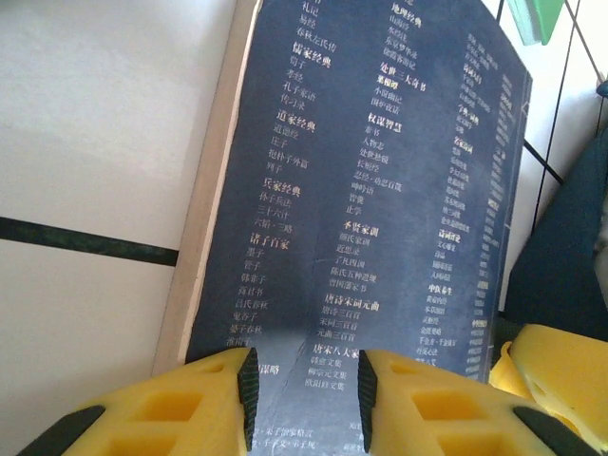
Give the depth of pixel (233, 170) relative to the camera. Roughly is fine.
87 mm

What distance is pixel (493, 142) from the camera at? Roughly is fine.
144 mm

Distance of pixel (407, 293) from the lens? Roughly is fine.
120 mm

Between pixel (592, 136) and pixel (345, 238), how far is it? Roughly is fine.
307 mm

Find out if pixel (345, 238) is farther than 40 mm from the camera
yep

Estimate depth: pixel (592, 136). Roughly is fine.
302 mm

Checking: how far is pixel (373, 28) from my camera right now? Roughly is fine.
111 mm

